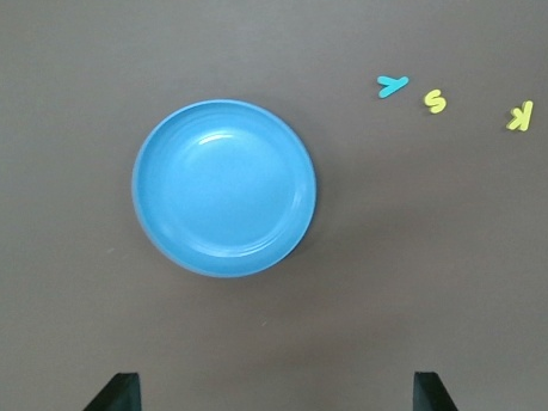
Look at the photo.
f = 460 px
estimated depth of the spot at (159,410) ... 24 in
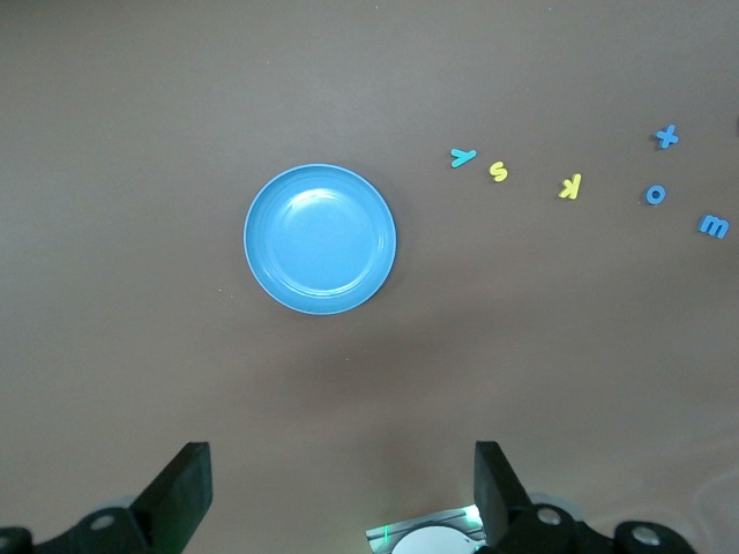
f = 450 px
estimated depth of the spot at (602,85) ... 23 in
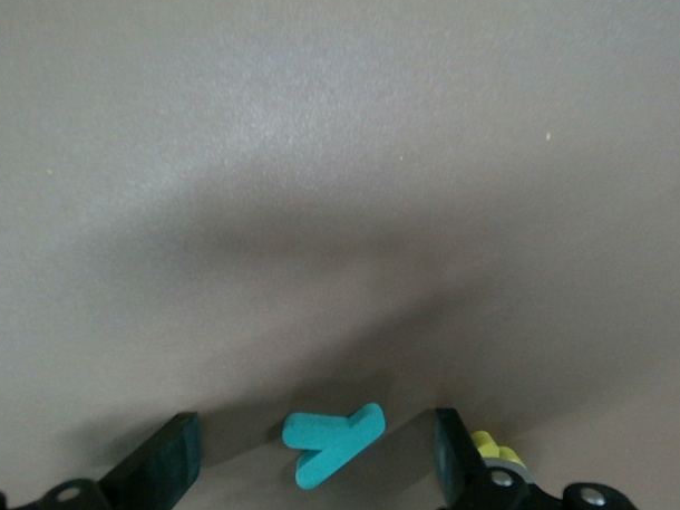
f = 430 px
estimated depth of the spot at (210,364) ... 5 in
